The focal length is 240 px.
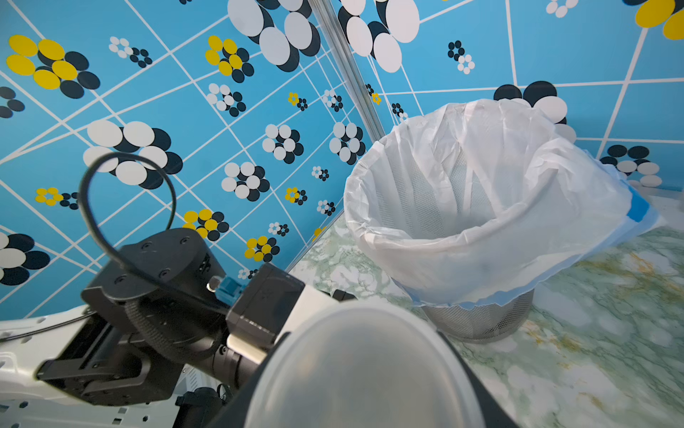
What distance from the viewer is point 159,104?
491mm

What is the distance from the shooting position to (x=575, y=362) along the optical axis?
31.4 centimetres

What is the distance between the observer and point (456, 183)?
40.0cm

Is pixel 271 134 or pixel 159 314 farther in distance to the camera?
pixel 271 134

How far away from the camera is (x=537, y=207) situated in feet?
0.63

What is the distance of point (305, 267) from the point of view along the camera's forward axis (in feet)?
2.17

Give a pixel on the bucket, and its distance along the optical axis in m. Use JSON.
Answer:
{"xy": [462, 237], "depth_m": 0.193}

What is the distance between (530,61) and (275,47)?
0.55 meters

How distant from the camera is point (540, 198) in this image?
0.631ft

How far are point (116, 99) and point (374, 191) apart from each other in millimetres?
527

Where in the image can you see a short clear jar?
(363, 370)

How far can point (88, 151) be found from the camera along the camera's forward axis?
45.1 cm

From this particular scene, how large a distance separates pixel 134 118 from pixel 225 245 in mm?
320

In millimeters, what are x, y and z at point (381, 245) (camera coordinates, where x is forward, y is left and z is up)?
(229, -25, -32)

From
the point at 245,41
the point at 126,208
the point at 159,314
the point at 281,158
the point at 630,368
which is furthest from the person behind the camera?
the point at 281,158

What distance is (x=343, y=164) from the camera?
0.80 meters

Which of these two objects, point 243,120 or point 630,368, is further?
point 243,120

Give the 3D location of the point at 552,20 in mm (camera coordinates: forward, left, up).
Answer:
(380, -313, 281)

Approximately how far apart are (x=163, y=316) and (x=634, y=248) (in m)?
0.60
